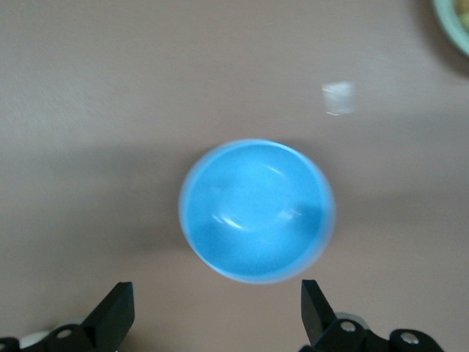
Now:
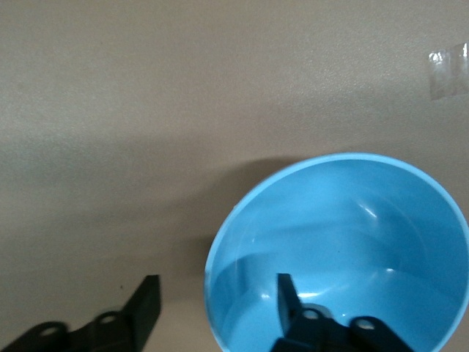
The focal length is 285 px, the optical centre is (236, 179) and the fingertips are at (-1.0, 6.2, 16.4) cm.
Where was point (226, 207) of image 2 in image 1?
[193, 171]
